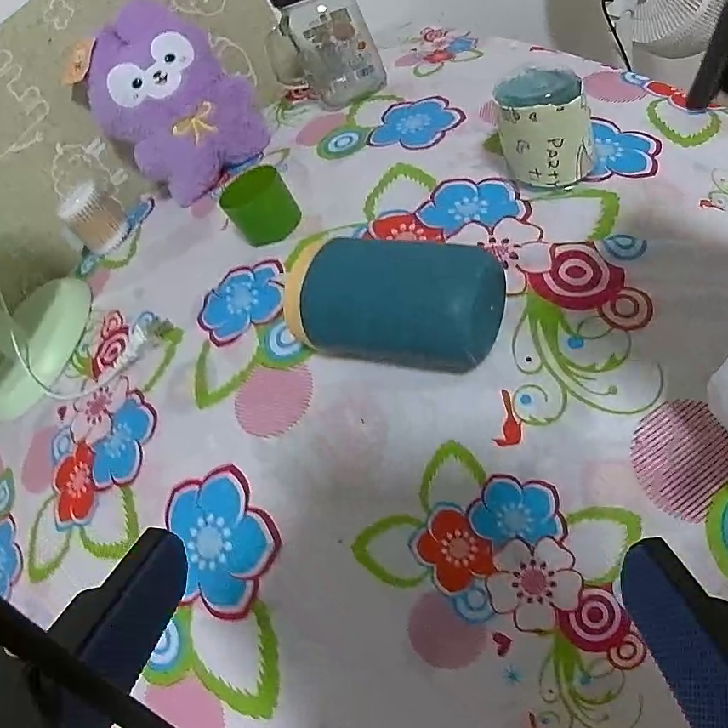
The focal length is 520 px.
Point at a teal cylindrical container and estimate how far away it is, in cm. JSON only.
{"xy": [406, 303], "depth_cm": 25.4}
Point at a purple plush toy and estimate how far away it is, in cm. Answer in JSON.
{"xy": [162, 95], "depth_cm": 40.5}
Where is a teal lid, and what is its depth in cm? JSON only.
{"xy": [525, 88], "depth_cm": 28.7}
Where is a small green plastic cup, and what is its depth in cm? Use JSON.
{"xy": [256, 199], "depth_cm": 36.1}
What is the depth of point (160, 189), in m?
0.536
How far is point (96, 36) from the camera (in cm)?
37.3
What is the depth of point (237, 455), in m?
0.302
